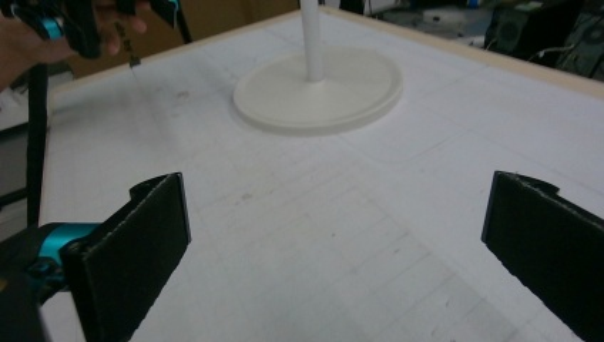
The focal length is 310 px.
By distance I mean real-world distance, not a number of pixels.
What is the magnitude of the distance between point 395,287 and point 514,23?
5.419ft

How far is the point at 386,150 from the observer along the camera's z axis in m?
0.283

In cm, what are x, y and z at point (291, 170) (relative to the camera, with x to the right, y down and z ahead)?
(-0.9, 0.0, 28.0)

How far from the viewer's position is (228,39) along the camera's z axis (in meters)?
0.580

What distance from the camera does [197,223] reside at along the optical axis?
246 millimetres

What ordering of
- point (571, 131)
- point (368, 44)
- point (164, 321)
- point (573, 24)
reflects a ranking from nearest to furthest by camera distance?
point (164, 321), point (571, 131), point (368, 44), point (573, 24)

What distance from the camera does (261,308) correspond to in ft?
0.618

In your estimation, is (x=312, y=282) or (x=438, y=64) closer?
(x=312, y=282)

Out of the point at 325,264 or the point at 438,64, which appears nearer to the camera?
the point at 325,264

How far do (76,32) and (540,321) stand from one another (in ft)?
1.304

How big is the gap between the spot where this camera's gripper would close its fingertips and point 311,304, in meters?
0.105

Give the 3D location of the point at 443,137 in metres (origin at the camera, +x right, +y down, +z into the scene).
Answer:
(0.132, -0.031, 0.287)

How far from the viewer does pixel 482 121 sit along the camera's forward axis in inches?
11.71

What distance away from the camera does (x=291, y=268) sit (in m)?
0.206

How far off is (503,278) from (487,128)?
0.157 meters

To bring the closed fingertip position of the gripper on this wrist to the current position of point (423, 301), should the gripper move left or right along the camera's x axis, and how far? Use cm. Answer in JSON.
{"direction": "right", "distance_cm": 6.2}

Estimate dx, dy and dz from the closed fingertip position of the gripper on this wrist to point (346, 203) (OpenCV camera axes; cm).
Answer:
(2.7, 1.9, 13.0)

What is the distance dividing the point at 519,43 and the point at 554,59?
16.4cm

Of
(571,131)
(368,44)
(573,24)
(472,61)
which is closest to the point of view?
(571,131)

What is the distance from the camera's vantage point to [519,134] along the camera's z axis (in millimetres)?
276

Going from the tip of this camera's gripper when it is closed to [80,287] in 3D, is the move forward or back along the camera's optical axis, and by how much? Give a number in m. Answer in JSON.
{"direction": "back", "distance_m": 0.059}

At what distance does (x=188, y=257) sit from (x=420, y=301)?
0.515ft

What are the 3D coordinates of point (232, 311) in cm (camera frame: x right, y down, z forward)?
(-4.2, 8.6, 18.9)

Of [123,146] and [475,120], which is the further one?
[123,146]

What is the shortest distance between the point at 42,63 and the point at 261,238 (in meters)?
0.405

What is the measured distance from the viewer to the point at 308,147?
0.301m

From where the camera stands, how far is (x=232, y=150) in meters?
0.313
